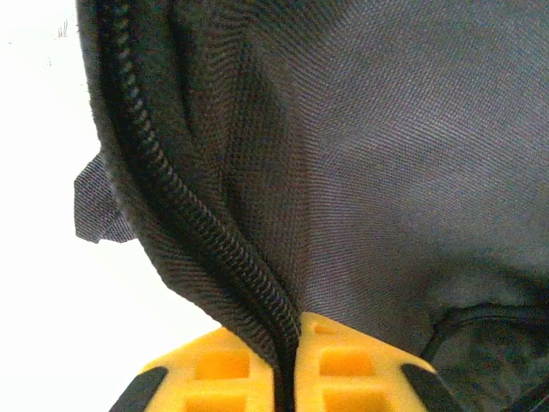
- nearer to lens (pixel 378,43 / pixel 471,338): Pixel 378,43
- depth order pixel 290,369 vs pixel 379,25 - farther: Pixel 379,25
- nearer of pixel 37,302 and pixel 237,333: Pixel 237,333
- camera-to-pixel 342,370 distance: 7.2 centimetres
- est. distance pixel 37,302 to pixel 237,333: 13.8 centimetres
